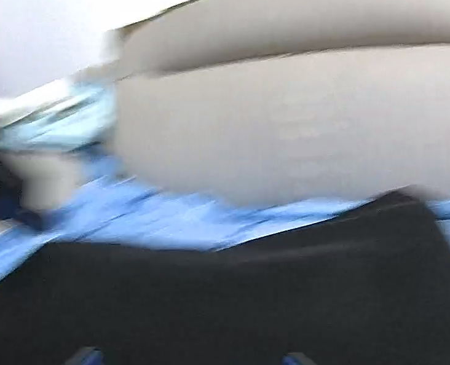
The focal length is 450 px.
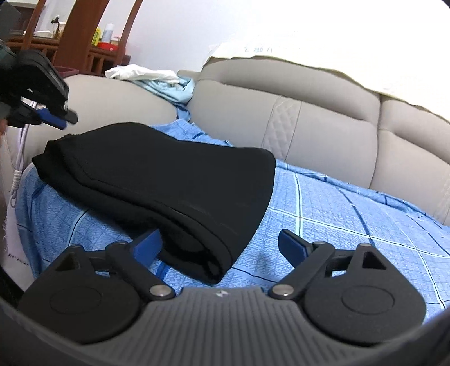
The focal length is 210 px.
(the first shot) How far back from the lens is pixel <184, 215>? about 25.2 inches
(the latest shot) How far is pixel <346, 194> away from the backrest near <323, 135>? about 9.7 inches
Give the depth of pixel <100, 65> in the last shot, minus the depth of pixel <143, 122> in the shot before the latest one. 9.0 inches
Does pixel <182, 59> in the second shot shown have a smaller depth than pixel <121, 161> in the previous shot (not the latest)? no
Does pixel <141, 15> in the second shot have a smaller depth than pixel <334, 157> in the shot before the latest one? no
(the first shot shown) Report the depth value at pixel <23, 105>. about 29.1 inches
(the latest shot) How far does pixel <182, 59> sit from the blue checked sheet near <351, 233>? about 44.4 inches
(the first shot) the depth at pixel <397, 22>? about 25.1 inches
